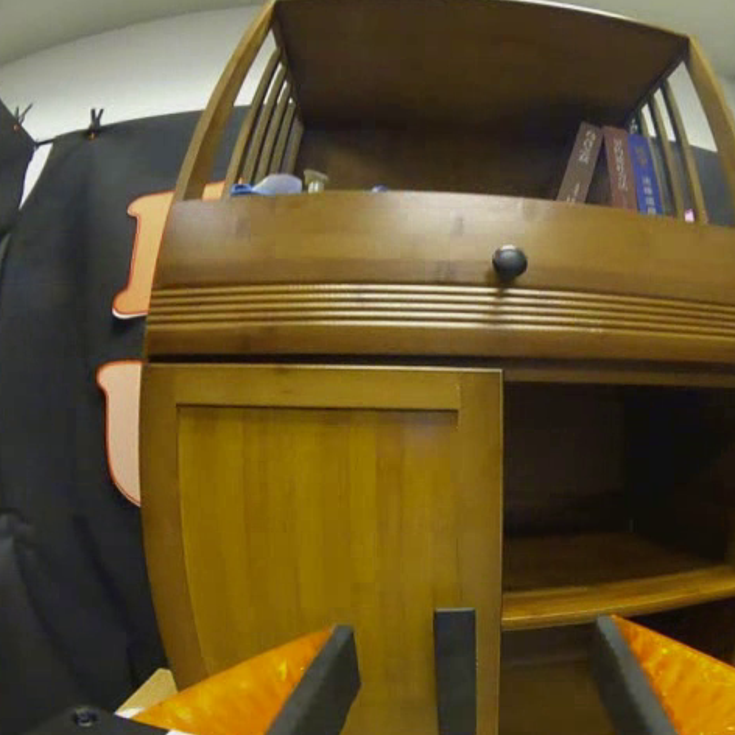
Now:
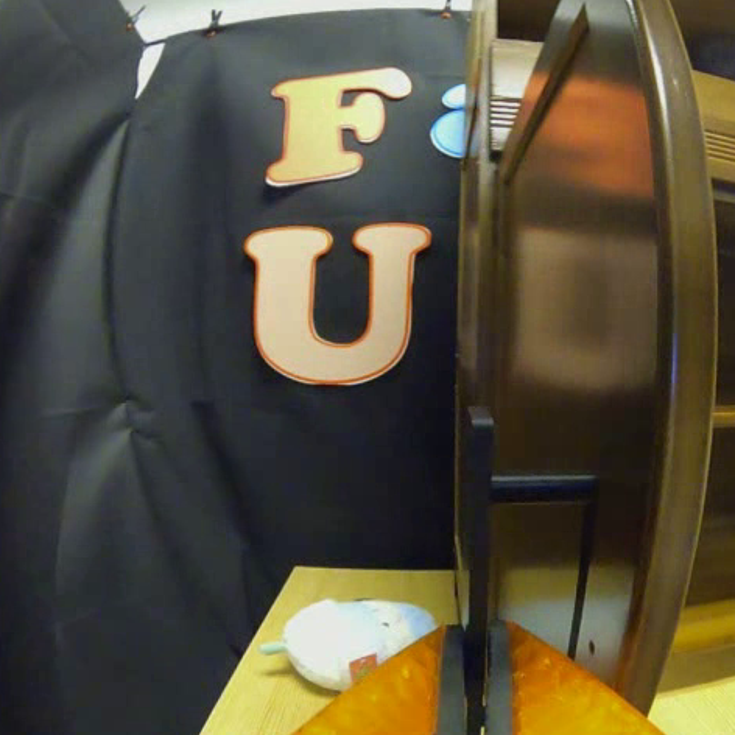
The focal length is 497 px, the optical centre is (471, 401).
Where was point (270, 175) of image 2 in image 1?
[116, 305]
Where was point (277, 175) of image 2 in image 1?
[122, 305]
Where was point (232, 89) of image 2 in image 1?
[100, 201]
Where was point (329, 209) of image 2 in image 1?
hidden
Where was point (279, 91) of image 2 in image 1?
[134, 208]
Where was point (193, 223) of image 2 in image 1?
[63, 342]
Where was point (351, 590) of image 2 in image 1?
hidden
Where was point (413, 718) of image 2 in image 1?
on the gripper
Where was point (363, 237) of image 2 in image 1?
hidden
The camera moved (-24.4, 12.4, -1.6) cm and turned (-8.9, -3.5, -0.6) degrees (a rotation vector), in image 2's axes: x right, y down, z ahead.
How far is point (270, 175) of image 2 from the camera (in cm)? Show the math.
Match in image 1: (116, 305)
Lens distortion: too large to triangulate
Depth by eye ~ 77.9 cm
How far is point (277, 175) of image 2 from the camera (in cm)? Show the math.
Match in image 1: (122, 305)
Lens distortion: too large to triangulate
Depth by eye ~ 78.1 cm
